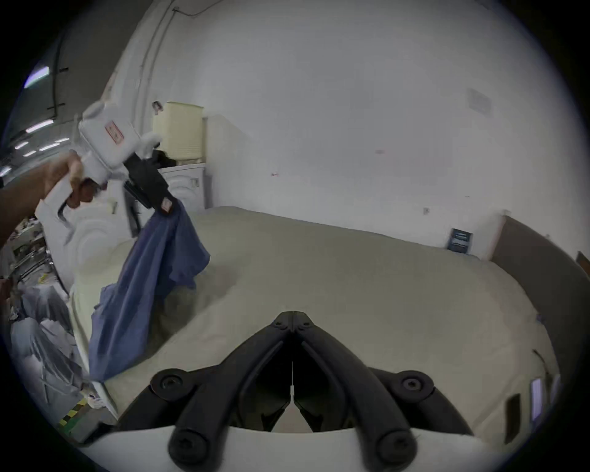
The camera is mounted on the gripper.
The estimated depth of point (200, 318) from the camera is 34.2 cm.
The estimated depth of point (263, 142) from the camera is 106.8 cm.
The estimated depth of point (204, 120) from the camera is 118.5 cm.
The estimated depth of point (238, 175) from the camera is 123.4 cm.
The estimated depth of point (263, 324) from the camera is 35.4 cm.
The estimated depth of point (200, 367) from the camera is 23.5 cm.
